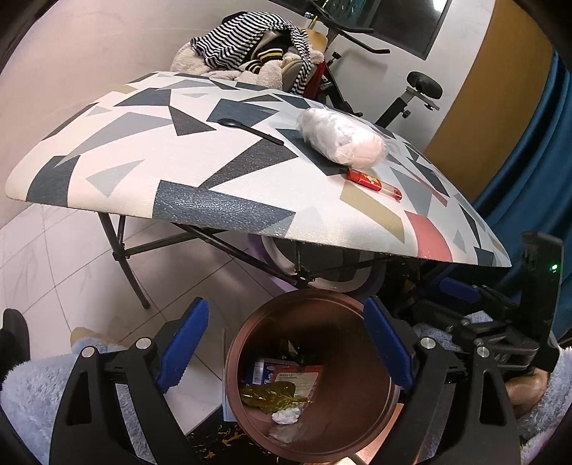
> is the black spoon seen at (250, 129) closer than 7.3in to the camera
No
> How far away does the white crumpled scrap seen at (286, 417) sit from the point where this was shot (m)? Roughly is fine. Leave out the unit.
0.35
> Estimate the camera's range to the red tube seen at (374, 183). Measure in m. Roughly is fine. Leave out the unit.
0.26
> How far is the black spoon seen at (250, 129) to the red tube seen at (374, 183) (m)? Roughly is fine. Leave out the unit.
0.18
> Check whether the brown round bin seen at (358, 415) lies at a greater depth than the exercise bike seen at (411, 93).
No
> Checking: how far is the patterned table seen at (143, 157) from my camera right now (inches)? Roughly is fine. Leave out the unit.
7
